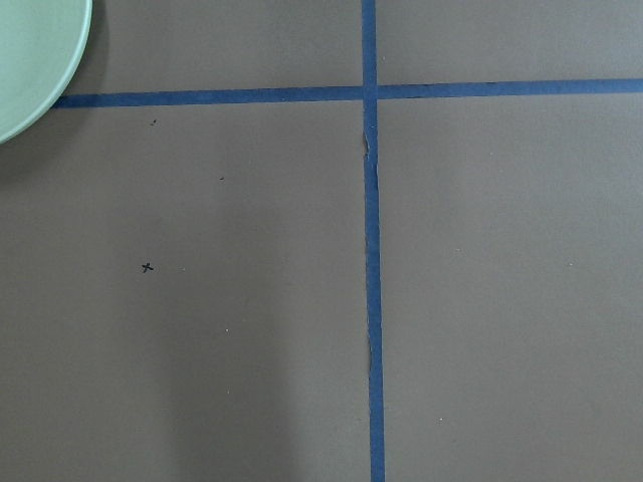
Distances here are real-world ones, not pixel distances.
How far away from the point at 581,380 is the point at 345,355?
17.5 centimetres

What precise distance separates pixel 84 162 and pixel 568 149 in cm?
35.8

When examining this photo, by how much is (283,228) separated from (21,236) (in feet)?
0.644

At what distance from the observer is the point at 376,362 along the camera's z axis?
1.127 feet

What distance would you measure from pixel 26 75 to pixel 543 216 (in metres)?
0.392

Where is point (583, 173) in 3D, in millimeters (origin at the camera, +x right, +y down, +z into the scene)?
(192, -49, 342)

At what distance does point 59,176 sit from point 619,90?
42.0 cm

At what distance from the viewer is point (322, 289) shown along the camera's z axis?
1.129 feet

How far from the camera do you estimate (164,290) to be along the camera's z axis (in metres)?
0.346

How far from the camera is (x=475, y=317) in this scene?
1.124 ft

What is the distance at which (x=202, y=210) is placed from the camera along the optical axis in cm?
34.5

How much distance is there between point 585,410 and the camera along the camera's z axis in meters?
0.342

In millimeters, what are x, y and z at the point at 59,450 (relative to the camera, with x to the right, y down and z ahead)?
(-197, 158, 346)

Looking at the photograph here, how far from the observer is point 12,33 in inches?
13.45

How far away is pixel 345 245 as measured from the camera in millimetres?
344

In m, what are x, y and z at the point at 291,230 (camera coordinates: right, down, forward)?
(-0.023, -0.007, 0.344)

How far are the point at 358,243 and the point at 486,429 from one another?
0.167 m

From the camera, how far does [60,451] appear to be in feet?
1.136
